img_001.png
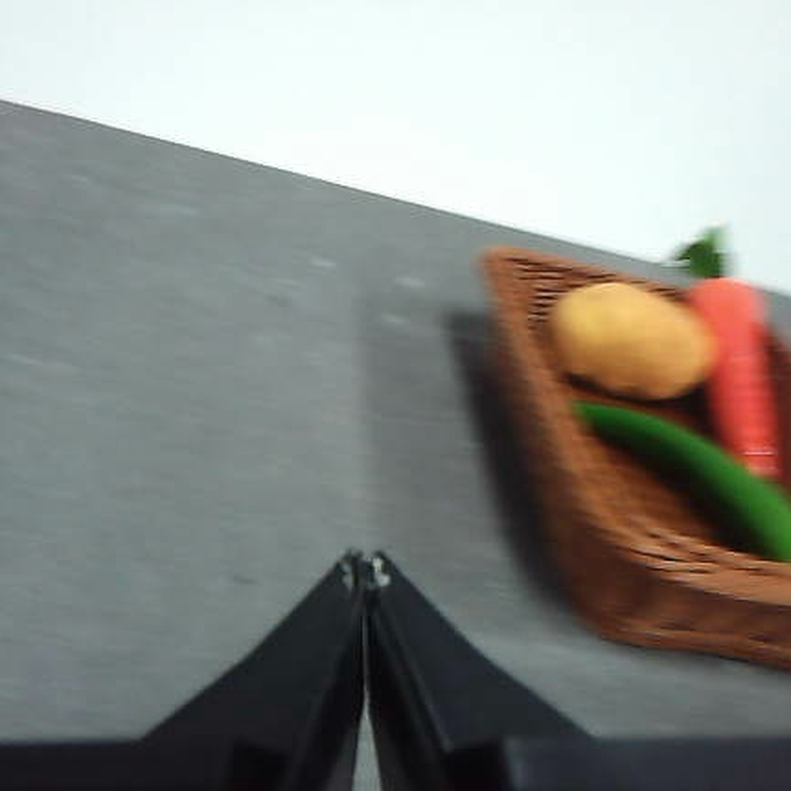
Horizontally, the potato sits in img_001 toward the right.
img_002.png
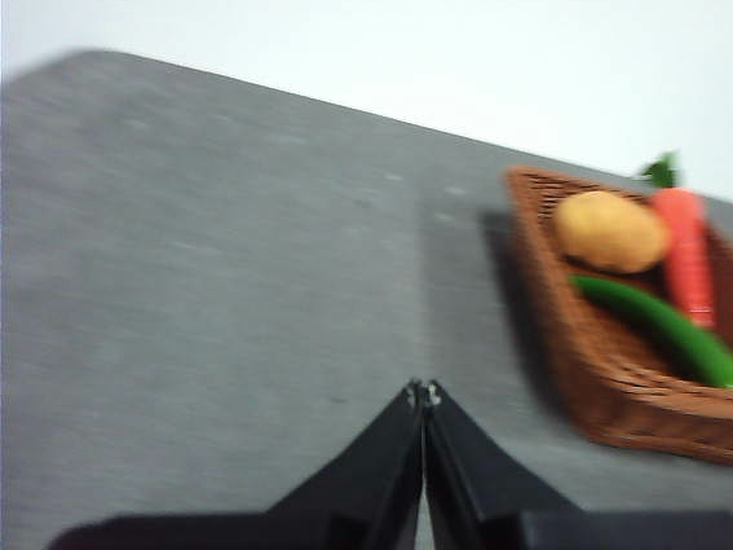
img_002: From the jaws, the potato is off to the right as seen in the photo.
